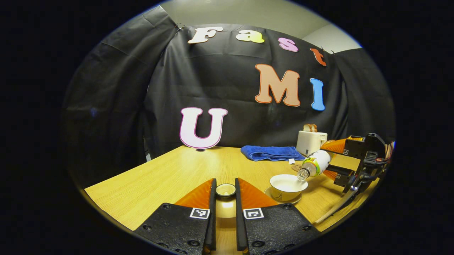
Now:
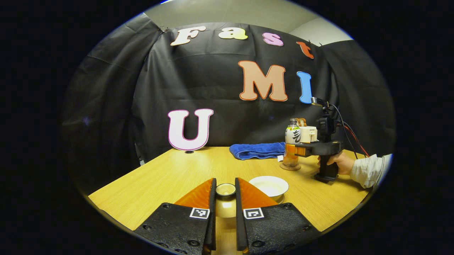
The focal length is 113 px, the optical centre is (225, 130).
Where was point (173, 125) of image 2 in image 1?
[186, 122]
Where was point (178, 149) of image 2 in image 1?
[189, 146]
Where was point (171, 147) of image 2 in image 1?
[182, 144]
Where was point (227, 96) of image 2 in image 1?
[242, 98]
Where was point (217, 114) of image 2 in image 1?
[231, 114]
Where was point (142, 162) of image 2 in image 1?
[149, 157]
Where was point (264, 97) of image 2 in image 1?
[278, 101]
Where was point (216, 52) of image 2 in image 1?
[233, 54]
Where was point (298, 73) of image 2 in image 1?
[311, 79]
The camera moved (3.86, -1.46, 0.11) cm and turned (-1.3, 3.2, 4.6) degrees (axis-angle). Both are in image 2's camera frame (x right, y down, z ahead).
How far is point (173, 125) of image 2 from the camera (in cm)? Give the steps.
In image 1: (186, 122)
Lens distortion: small
Corrected for the turn = (186, 122) rotated by (1.3, -3.2, -4.6) degrees = (178, 123)
Parallax in x = 178 − 173 = 5 px, too small to triangulate
Estimated depth ≈ 66.4 cm
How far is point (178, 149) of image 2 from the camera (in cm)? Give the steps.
In image 1: (189, 146)
Lens distortion: small
Corrected for the turn = (189, 146) rotated by (1.3, -3.2, -4.6) degrees = (183, 147)
Parallax in x = 183 − 178 = 5 px, too small to triangulate
Estimated depth ≈ 65.2 cm
